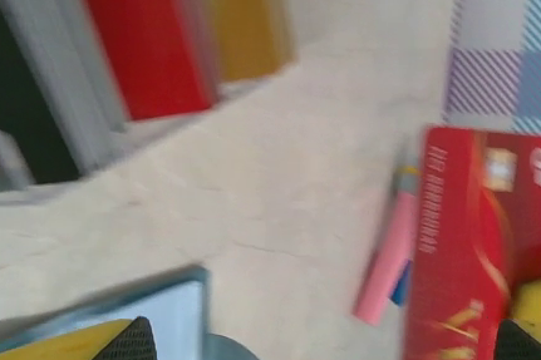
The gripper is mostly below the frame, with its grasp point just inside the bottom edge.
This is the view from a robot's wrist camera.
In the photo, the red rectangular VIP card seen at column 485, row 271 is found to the right of the gripper.
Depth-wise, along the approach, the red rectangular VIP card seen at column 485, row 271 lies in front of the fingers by 1.6 inches.
